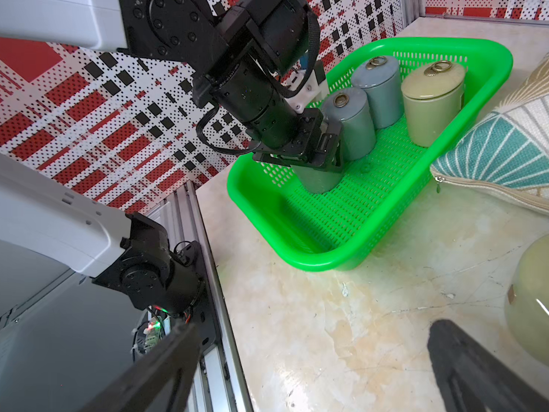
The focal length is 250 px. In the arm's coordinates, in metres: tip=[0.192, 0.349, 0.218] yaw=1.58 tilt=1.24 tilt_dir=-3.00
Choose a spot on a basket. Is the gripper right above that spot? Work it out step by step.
Basket: at (322, 260)
Going straight down, the gripper lands at: (391, 407)
Offset right in the picture: about -0.030 m
Offset up in the picture: about 0.098 m
Picture right, in the arm's axes = (cos(yaw), sin(yaw)) = (cos(1.58), sin(1.58)) = (-0.009, 1.000)
Picture up, in the arm's axes = (-sin(yaw), cos(yaw)) = (-1.000, -0.009)
Move = offset right * picture right + offset up * picture up = -0.030 * (-0.009, 1.000) + 0.098 * (-1.000, -0.009) = (-0.098, -0.031) m
Target = tip + move = (0.192, 0.349) + (-0.098, -0.031) = (0.094, 0.318) m
Distance to move = sqrt((-0.098)^2 + (-0.031)^2) = 0.103 m
Lined up (within 0.02 m)? 0.103 >= 0.02, so no
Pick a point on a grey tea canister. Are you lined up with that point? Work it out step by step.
Grey tea canister: at (317, 180)
Going straight down, the gripper lands at: (391, 407)
Offset right in the picture: about -0.052 m
Offset up in the picture: about 0.265 m
Picture right, in the arm's axes = (cos(yaw), sin(yaw)) = (cos(1.58), sin(1.58)) = (-0.009, 1.000)
Picture up, in the arm's axes = (-sin(yaw), cos(yaw)) = (-1.000, -0.009)
Move = offset right * picture right + offset up * picture up = -0.052 * (-0.009, 1.000) + 0.265 * (-1.000, -0.009) = (-0.265, -0.054) m
Target = tip + move = (0.192, 0.349) + (-0.265, -0.054) = (-0.073, 0.295) m
Distance to move = sqrt((-0.265)^2 + (-0.054)^2) = 0.270 m
Lined up (within 0.02 m)? 0.270 >= 0.02, so no
